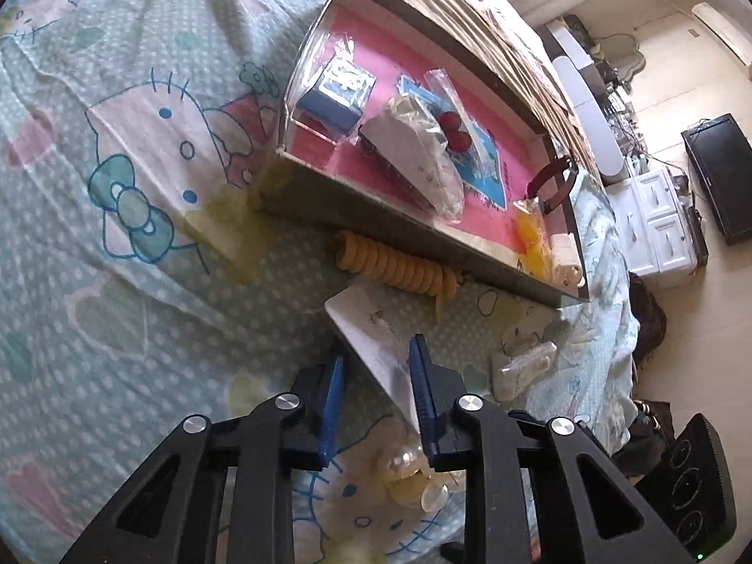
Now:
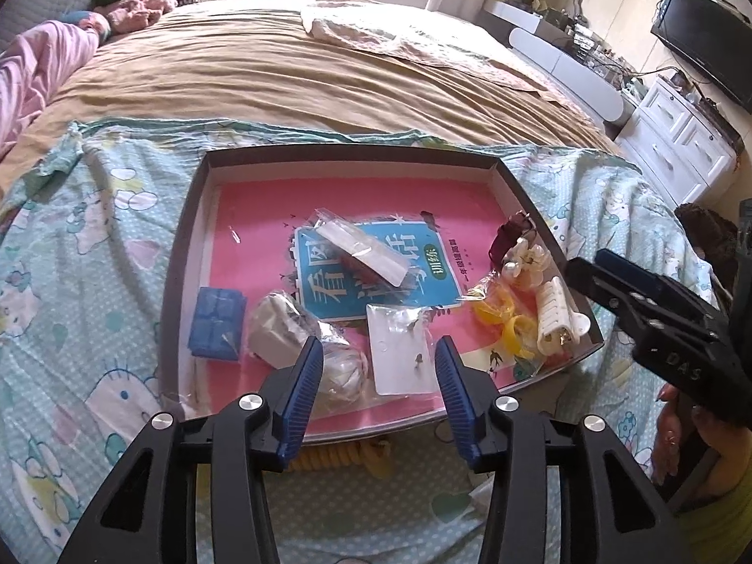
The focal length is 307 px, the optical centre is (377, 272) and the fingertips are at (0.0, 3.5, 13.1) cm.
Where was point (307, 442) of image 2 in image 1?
[428, 229]
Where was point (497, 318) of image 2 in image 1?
[534, 234]
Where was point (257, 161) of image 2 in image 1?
[387, 8]
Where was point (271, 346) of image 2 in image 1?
[397, 137]
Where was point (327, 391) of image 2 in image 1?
[442, 202]
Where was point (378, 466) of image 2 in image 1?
[442, 306]
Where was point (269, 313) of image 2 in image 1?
[408, 108]
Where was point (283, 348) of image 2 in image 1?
[415, 143]
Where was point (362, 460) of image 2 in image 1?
[438, 291]
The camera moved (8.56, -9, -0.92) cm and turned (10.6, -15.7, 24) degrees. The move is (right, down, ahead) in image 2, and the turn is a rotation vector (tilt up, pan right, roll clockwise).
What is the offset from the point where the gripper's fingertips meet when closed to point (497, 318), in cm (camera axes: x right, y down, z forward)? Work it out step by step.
Match in image 1: (534, 234)
Lens distortion: noticeable, but triangulation still works here
With the camera's turn undone = (534, 234) rotated by (-10.6, 15.7, -24) degrees = (627, 198)
Shift in x = 627 - 497 = 130 px
Pixels from centre = 627 - 377 = 250 px
Depth = (focal length * move right - pixels from centre * move ahead) / shift = (307 * 8.56 - 250 * (-0.92)) / 130 = (2627.92 - (-230)) / 130 = 2857.92 / 130 = 22.0 cm
Right of the camera ≈ 9.2 cm
Down from the camera ≈ 3.5 cm
Offset = (right, down, depth) - fingertips = (9.2, 3.5, 22.0) - (0.0, 3.5, 13.1) = (9.2, 0.0, 8.9) cm
Is that point where the fingertips would close? no
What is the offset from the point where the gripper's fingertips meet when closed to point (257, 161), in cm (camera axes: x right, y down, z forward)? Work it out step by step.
Match in image 1: (387, 8)
Lens distortion: too large to triangulate
Depth ≈ 24.4 cm
Right of the camera ≈ -10.6 cm
Down from the camera ≈ -9.7 cm
Offset = (right, down, depth) - fingertips = (-10.6, -9.7, 24.4) - (0.0, 3.5, 13.1) = (-10.6, -13.2, 11.3) cm
Is that point where the fingertips would close? no
